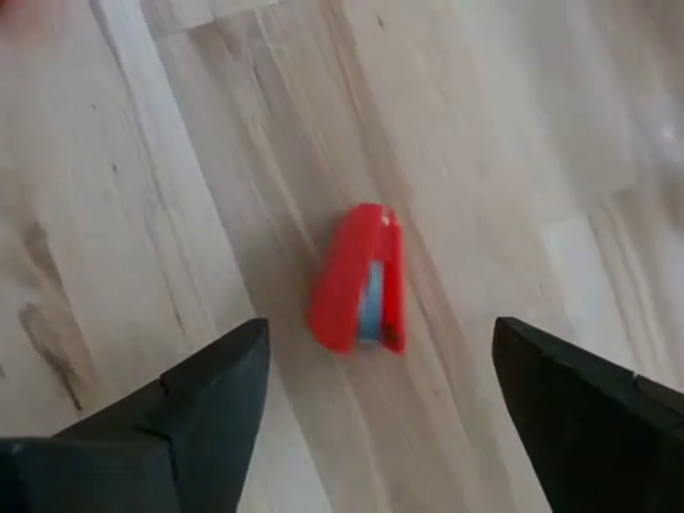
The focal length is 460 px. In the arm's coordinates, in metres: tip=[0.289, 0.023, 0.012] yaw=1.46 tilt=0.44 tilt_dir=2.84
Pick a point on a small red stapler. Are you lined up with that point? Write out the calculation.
Small red stapler: at (359, 297)
Spot straight below the gripper: (381, 331)
Offset right in the image ≈ -0.006 m
Offset up in the image ≈ 0.008 m
Image right, in the arm's axes = (cos(yaw), sin(yaw)) = (cos(1.46), sin(1.46)) = (0.111, 0.994)
Image up, in the arm's axes = (-sin(yaw), cos(yaw)) = (-0.994, 0.111)
Move = offset right × image right + offset up × image up = -0.006 × (0.111, 0.994) + 0.008 × (-0.994, 0.111) = (-0.009, -0.005) m
New position = tip + move = (0.289, 0.023) + (-0.009, -0.005) = (0.280, 0.018) m
Length of the move = √((-0.009)² + (-0.005)²) = 0.010 m
Lined up (within 0.02 m)? 0.010 < 0.02, so yes
